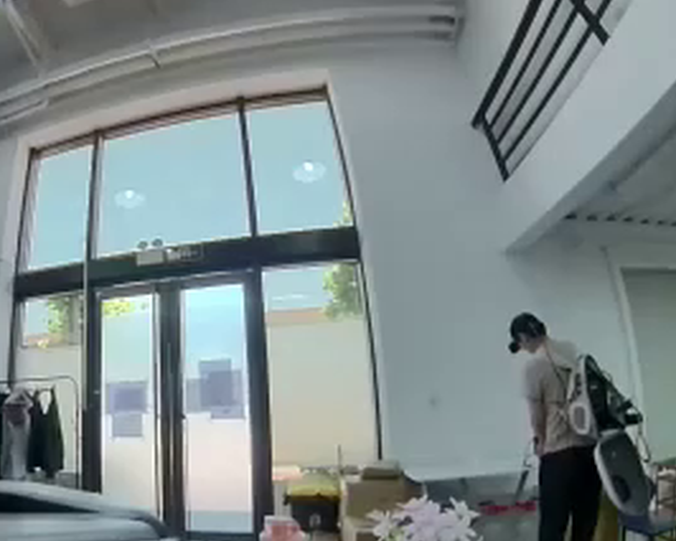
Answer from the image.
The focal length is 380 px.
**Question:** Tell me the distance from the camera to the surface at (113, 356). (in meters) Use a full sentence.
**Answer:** The scene depth at the surface at (113, 356) is 2.93 m.

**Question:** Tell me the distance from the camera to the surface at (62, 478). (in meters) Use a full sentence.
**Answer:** The scene depth at the surface at (62, 478) is 2.35 m.

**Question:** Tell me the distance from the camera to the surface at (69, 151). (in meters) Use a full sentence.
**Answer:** The scene depth at the surface at (69, 151) is 3.62 m.

